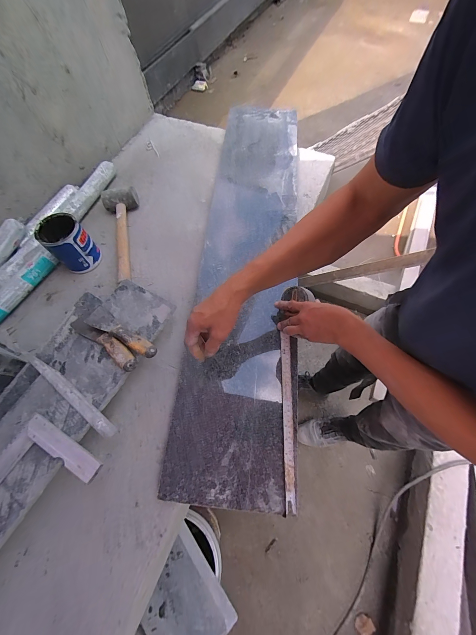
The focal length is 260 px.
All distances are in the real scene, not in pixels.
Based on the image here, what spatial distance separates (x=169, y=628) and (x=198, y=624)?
7.9cm

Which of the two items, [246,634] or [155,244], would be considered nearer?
[155,244]

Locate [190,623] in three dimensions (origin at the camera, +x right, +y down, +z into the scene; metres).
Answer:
(-0.130, 0.838, 0.700)

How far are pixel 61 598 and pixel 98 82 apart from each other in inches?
51.64

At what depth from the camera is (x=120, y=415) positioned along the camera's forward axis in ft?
1.792

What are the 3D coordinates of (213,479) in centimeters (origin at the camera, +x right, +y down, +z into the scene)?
(-4.6, 30.5, 48.0)

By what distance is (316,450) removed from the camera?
1.190 m

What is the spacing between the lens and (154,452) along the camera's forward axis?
20.58 inches

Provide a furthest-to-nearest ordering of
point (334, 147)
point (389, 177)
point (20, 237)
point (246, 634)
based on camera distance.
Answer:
point (334, 147) → point (246, 634) → point (20, 237) → point (389, 177)

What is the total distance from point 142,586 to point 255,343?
0.481 meters

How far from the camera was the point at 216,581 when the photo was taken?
0.760 meters

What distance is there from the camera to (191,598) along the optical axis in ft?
2.386

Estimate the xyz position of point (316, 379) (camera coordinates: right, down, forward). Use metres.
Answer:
(0.352, 0.279, 1.146)

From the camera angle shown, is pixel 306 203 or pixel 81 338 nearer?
pixel 81 338

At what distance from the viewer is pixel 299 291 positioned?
568 millimetres

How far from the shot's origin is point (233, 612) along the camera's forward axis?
71.6cm

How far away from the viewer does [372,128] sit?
4.958 ft

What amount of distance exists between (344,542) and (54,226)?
1535mm

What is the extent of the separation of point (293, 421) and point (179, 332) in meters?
0.334

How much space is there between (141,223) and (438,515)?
1.426 meters

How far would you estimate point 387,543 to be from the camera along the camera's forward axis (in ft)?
3.399

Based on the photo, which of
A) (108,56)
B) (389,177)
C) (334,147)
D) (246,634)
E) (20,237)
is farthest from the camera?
(334,147)

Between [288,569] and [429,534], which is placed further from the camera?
[288,569]
